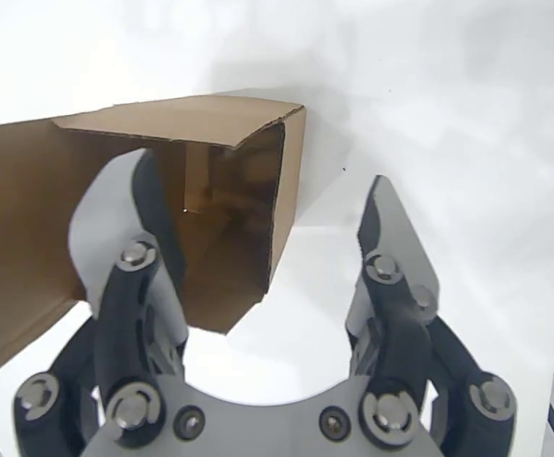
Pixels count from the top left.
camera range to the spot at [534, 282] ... 22.6cm
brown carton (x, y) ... [9, 224]
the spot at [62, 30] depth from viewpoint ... 21.4cm
